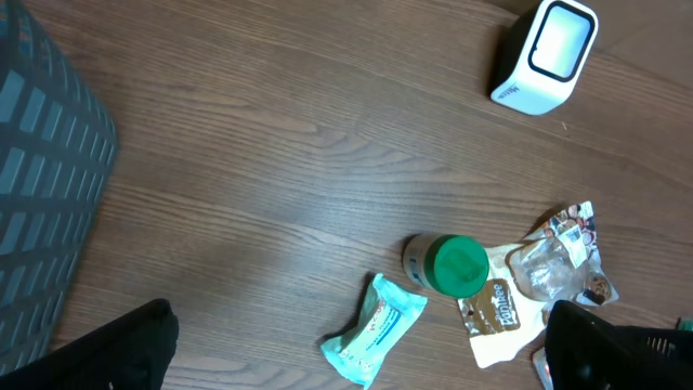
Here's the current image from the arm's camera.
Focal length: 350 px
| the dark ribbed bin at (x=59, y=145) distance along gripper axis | 0.169 m |
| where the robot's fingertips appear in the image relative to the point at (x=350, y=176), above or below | Below |
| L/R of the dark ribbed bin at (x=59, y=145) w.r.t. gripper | Left |
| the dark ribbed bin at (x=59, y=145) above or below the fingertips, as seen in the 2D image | Above |
